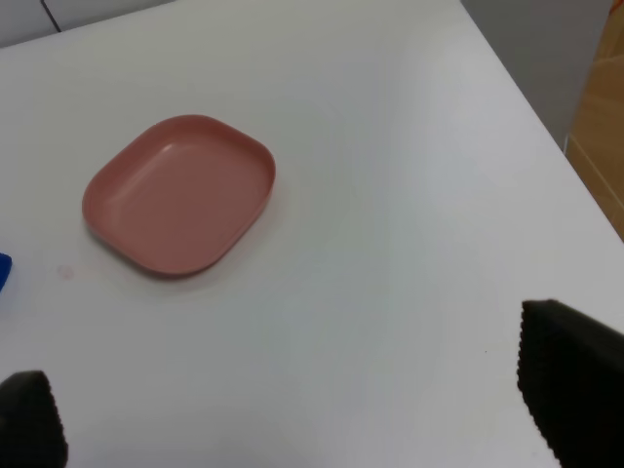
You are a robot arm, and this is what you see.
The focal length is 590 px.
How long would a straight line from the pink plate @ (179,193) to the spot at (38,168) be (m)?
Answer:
0.131 m
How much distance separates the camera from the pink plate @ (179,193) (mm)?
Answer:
466 mm
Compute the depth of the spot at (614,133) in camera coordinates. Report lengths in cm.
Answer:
137.5 cm
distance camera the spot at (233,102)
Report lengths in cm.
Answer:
53.3 cm
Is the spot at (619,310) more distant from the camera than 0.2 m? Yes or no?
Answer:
yes
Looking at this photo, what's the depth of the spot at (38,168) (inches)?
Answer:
19.6 in
